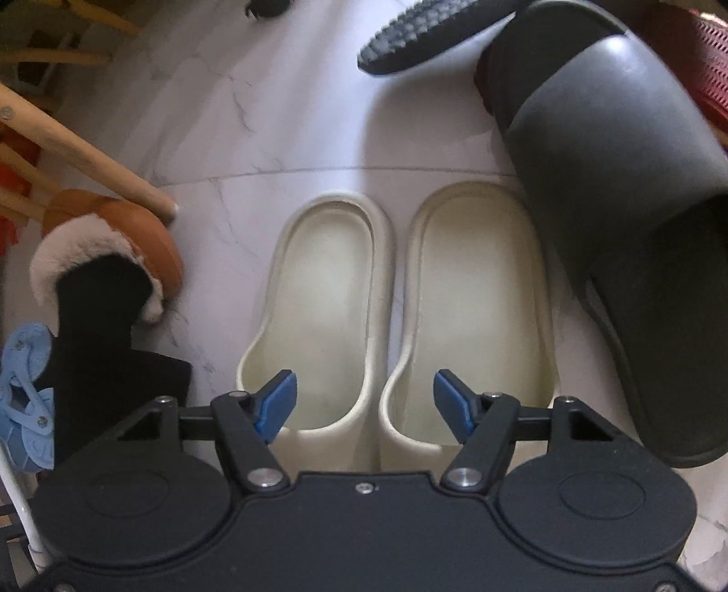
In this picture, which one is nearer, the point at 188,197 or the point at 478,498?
the point at 478,498

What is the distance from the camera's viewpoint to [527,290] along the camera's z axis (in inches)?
7.02

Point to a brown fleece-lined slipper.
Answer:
[113,241]

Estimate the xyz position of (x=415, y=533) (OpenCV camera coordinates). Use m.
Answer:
(0.007, 0.035, 0.043)

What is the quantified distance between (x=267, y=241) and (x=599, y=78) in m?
0.23

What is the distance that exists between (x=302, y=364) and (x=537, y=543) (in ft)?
0.62

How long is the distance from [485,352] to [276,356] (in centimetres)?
13.3

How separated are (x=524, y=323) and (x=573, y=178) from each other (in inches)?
3.48

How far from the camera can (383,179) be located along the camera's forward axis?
21.6 cm

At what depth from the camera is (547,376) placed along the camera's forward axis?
0.539ft

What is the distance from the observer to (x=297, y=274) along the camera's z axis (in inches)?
8.79

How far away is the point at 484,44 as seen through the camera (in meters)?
0.19

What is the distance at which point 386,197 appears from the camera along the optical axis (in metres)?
0.21

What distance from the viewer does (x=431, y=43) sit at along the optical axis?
15.4 centimetres

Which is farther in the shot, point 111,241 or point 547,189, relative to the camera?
point 111,241

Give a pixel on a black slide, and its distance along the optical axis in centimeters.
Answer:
[610, 191], 10.0 centimeters

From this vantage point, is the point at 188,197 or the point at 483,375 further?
the point at 188,197

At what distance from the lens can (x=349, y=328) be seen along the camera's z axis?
206 millimetres

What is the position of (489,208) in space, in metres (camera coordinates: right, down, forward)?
(0.073, -0.055, 0.188)
